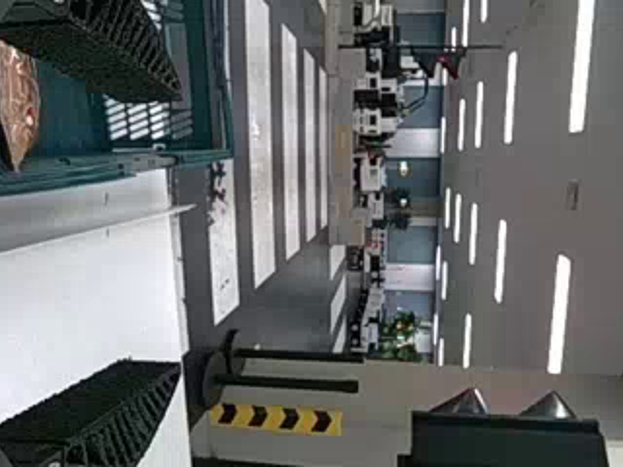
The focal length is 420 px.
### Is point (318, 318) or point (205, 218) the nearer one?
point (205, 218)

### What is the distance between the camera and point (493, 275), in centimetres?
~674 centimetres

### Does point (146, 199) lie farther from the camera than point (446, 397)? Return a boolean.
false

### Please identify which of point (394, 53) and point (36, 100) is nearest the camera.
point (36, 100)

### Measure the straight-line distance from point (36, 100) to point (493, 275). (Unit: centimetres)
~725 centimetres

